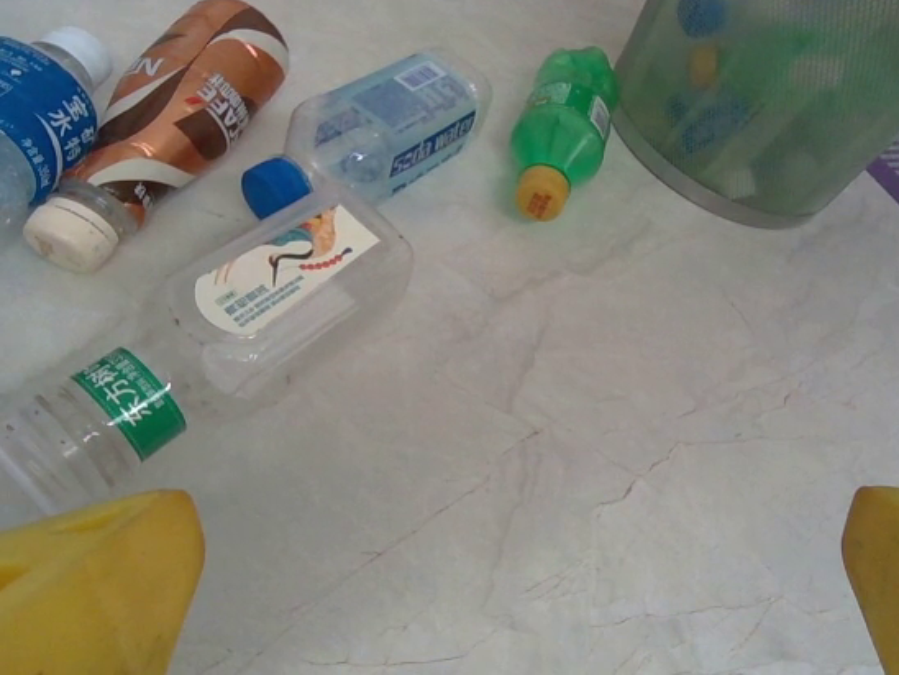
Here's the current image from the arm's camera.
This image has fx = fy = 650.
Suppose the white cap near (68,232) and a cup placed at the exact middle of the image trade positions. Which way does the cup travel, left or right?
left
Using column numbers that increase to the right, is the column of the yellow cap near (542,183) the bigger number compared with the brown-labelled bottle near (194,87)?
yes
To list the yellow cap near (542,183) after the white cap near (68,232) when naming things across the image from one edge to the other, which edge, left or right, do you begin at?
left
Suppose the picture were reflected as in a mirror. Where would the brown-labelled bottle near (194,87) sit relative to the gripper, left or right?
right
